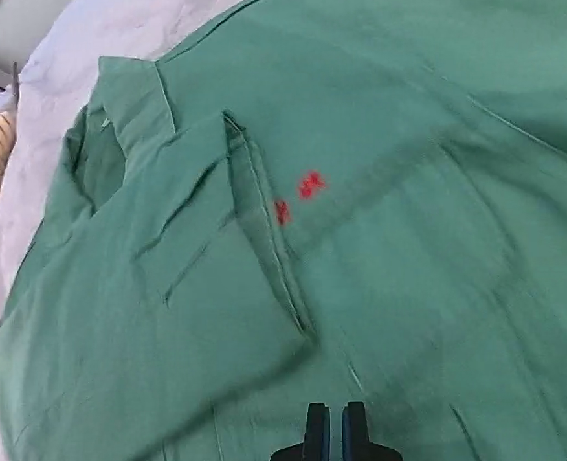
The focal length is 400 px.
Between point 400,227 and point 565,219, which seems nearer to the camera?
point 565,219

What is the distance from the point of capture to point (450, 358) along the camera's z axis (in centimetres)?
11.7

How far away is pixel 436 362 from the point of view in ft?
0.392

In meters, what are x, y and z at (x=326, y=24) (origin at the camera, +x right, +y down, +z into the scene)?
(0.019, -0.113, 0.197)

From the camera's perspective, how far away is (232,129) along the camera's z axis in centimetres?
21.1

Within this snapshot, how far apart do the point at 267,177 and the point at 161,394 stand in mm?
119

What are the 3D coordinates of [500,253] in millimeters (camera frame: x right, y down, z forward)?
(71, 5, 120)

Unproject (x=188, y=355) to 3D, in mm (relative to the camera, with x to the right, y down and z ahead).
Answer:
(-46, 58, 181)

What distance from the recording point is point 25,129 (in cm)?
56.4

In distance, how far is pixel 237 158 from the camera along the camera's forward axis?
0.661 ft

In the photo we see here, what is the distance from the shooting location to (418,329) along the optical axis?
0.419 feet

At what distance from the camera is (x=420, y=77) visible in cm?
15.6

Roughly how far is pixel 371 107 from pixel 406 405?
0.121m

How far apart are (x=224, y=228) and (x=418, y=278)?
0.313 ft

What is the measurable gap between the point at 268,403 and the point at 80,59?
1.889 feet

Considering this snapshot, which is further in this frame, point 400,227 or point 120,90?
point 120,90

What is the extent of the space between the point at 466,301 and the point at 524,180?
4.8 cm

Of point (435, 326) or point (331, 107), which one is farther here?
point (331, 107)

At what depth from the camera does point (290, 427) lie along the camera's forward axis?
0.139 m

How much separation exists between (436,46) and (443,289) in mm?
108

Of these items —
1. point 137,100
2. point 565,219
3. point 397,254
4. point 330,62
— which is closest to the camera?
point 565,219

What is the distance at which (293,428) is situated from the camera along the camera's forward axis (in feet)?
0.451

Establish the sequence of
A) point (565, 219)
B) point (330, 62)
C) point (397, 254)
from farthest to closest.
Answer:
point (330, 62) > point (397, 254) > point (565, 219)
